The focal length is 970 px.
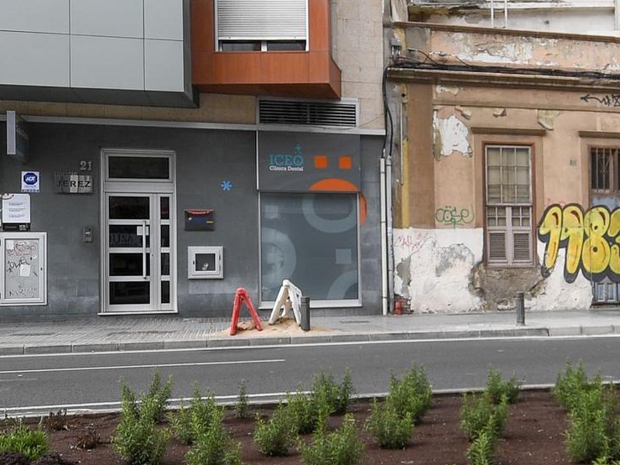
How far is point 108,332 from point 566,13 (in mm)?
13389

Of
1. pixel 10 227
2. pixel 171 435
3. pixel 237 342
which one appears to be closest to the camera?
pixel 171 435

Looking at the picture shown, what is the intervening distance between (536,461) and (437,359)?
654 cm

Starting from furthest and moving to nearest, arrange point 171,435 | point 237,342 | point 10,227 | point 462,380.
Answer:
point 10,227 → point 237,342 → point 462,380 → point 171,435

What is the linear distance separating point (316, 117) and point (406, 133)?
1949 mm

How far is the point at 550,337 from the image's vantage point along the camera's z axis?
15340 millimetres

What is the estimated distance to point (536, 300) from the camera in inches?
816

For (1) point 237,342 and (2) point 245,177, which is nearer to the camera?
(1) point 237,342

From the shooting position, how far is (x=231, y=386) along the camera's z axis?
33.4ft

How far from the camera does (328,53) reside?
1958cm

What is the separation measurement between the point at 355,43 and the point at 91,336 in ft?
27.5

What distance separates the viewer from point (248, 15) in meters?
20.4

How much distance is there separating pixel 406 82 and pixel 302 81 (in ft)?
8.89

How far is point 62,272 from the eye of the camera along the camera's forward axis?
803 inches

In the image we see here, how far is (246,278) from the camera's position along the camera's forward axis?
2039 cm

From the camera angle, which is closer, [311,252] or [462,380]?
[462,380]

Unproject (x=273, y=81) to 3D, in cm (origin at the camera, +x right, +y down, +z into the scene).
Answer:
(-65, -295, 1970)

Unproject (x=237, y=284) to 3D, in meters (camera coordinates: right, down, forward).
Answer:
(-1.37, 1.04, 20.44)

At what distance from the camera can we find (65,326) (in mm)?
19042

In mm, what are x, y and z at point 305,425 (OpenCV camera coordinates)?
(-10, 1318, 6822)

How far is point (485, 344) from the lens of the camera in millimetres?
14020

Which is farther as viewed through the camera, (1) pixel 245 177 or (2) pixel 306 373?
(1) pixel 245 177

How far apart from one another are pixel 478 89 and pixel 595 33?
3.44 metres
